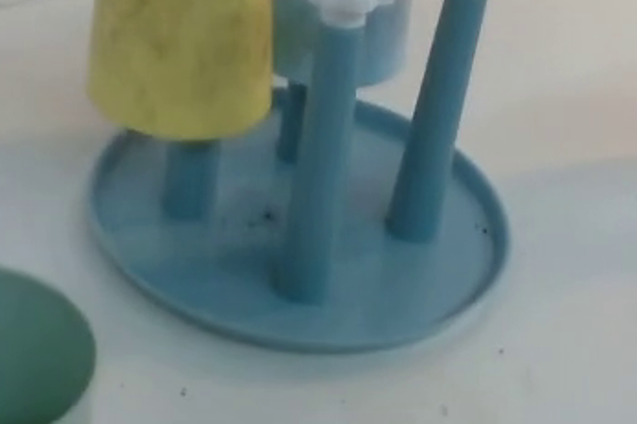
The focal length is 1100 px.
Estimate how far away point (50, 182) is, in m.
0.514
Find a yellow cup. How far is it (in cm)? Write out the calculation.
Location: (178, 68)
Opposite edges: (96, 1), (270, 1)
Span in the image = 270 - 96 = 174 px
Real span ≈ 7.1 cm
Distance from the camera = focal length × real span / span in the image = 1100 × 7.1 / 174 = 44.9 cm
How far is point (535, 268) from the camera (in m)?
0.519
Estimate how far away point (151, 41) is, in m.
0.444
